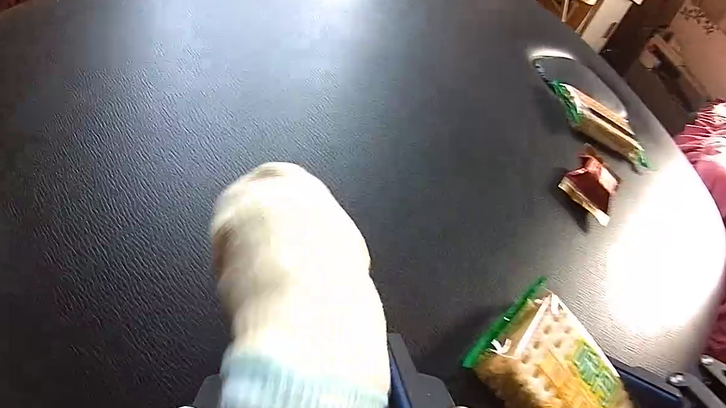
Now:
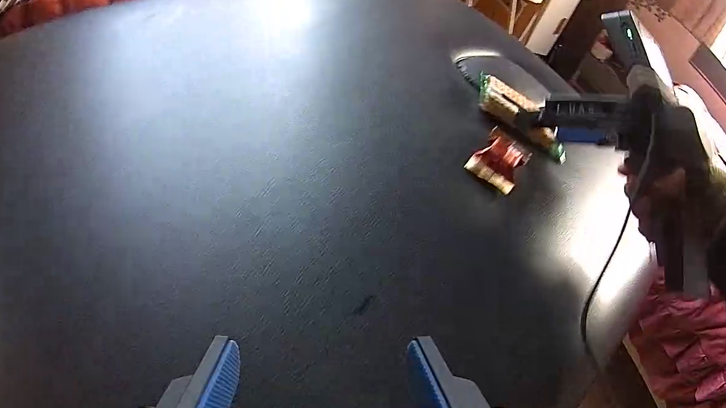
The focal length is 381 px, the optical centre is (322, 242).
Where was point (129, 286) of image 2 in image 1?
[148, 322]
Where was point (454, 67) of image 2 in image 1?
[531, 67]
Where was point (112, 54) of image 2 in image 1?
[143, 22]
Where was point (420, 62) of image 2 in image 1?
[494, 57]
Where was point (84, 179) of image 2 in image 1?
[98, 173]
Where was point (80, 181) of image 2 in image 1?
[92, 175]
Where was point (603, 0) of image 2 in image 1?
[653, 8]
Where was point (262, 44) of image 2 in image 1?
[320, 21]
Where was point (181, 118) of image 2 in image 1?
[223, 101]
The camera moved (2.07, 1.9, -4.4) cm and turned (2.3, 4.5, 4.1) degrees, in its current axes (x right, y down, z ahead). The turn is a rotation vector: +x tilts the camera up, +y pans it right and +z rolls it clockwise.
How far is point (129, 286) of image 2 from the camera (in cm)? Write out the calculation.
In image 1: (148, 322)
Lens distortion: too large to triangulate
Depth by eye ≈ 17.0 cm
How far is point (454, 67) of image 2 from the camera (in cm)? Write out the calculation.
In image 1: (531, 67)
Lens distortion: too large to triangulate
Depth by eye ≈ 37.7 cm
